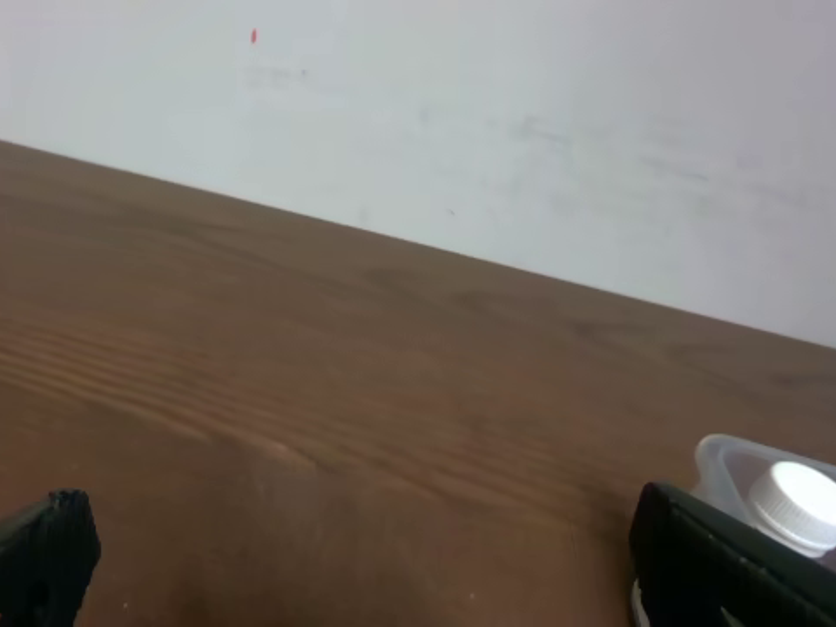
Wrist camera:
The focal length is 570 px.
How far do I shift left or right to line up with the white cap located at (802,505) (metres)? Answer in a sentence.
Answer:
The sideways correction needed to align the end effector with the white cap located at (802,505) is 0.167 m to the right.
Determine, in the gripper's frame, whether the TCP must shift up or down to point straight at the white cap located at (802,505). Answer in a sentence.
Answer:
To aim directly at the white cap located at (802,505), the end effector must shift, in its own frame, down.
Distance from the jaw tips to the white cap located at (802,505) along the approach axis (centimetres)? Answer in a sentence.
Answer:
Only counting the approach direction, the white cap located at (802,505) is forward of the fingertip plane by 8.4 cm.
